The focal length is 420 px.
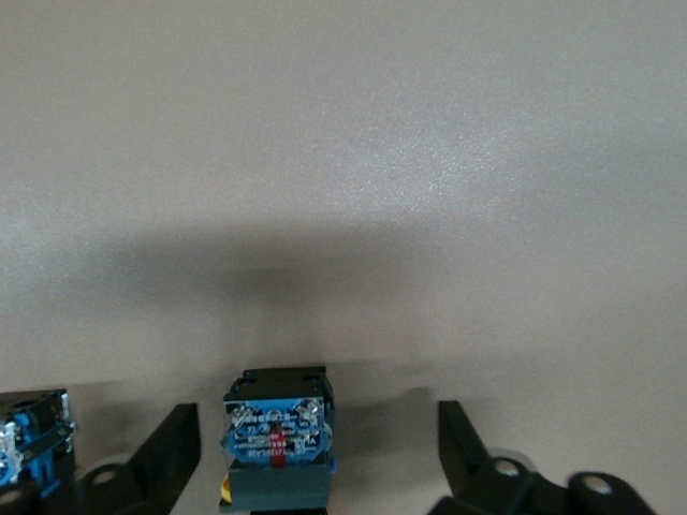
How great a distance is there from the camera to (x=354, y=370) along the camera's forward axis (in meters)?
0.162

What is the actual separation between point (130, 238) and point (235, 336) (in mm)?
54

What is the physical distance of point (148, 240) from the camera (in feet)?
0.511

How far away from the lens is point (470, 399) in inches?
6.43

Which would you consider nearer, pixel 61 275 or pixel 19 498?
pixel 19 498

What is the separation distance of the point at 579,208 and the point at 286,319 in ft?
0.391

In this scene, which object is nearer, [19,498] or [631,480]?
[19,498]

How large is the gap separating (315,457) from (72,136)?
5.69 inches

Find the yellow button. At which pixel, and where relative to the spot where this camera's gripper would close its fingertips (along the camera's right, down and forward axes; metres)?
(276, 435), offset (-0.012, -0.001, -0.026)

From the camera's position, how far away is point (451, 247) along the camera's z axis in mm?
157

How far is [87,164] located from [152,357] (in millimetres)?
77

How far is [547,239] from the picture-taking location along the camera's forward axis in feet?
0.517

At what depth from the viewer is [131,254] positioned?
15.6 cm

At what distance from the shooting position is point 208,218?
0.510ft

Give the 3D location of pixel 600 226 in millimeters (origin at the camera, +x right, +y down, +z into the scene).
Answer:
(97, -12, 157)

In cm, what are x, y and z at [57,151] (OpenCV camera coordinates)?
(-10.7, -4.0, 15.2)

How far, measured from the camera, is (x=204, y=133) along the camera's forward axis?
152mm

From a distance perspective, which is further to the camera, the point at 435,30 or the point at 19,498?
the point at 435,30
